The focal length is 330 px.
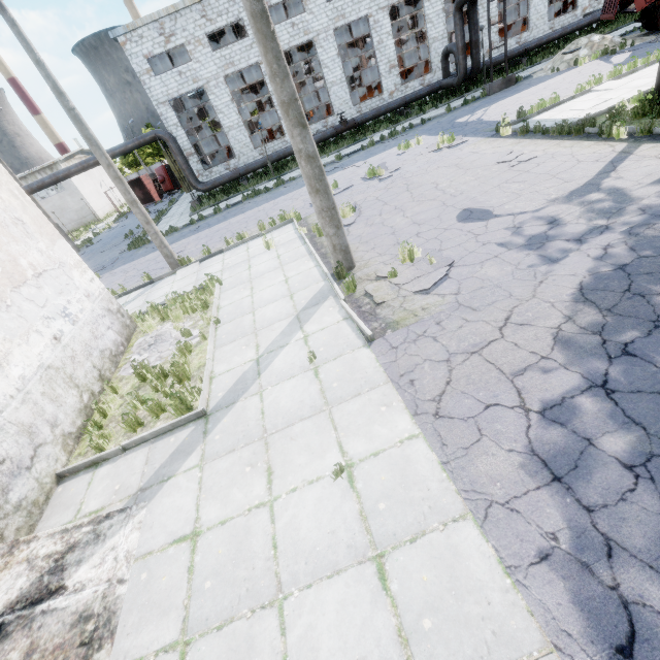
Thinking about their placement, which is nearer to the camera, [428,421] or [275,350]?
[428,421]

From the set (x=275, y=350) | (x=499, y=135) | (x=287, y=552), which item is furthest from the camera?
(x=499, y=135)

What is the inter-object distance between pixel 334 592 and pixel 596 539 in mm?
2278

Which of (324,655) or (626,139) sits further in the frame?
(626,139)

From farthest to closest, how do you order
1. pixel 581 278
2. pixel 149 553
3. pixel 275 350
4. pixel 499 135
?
1. pixel 499 135
2. pixel 275 350
3. pixel 581 278
4. pixel 149 553

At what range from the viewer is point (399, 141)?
731 inches

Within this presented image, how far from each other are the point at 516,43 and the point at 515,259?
113ft

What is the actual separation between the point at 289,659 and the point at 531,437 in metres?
3.07

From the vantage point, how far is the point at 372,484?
12.2 ft

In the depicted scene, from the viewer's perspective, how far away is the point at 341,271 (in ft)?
25.2

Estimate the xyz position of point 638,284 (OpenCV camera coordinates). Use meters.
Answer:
(4.37, -0.65, 4.67)

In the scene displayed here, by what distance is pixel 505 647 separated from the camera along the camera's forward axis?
7.94 feet

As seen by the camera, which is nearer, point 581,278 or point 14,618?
point 14,618

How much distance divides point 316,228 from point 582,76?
1605cm

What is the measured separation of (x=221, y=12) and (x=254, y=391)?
97.1 feet

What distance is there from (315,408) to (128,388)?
482 centimetres

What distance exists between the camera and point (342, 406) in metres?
4.75

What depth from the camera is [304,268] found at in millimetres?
9109

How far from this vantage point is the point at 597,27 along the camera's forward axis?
25.5 m

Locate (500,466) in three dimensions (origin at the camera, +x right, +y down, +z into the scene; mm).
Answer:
(1758, 1407, 3398)

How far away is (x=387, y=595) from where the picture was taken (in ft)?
9.48

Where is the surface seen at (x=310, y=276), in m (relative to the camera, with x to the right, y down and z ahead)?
(-0.49, -1.38, 8.55)

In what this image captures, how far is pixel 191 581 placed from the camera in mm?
3553
